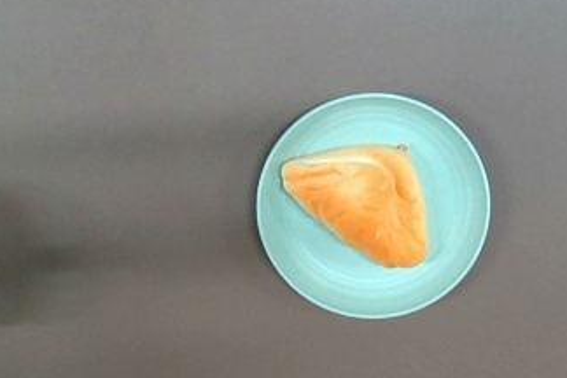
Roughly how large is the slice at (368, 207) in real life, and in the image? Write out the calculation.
Physical size: about 9.7 cm
Endpoints: (311, 214), (424, 202)
Size in pixels = sqrt((424 - 311)^2 + (214 - 202)^2) = 114 px
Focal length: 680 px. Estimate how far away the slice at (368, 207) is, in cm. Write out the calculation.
Distance from the camera = focal length * physical size / size in pixels = 680 * 9.7 / 114 = 57.9 cm
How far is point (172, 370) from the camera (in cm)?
63.6
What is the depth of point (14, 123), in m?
0.59
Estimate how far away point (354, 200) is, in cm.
55.7
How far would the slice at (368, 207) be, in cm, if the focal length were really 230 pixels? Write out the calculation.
Distance from the camera = focal length * physical size / size in pixels = 230 * 9.7 / 114 = 19.6 cm
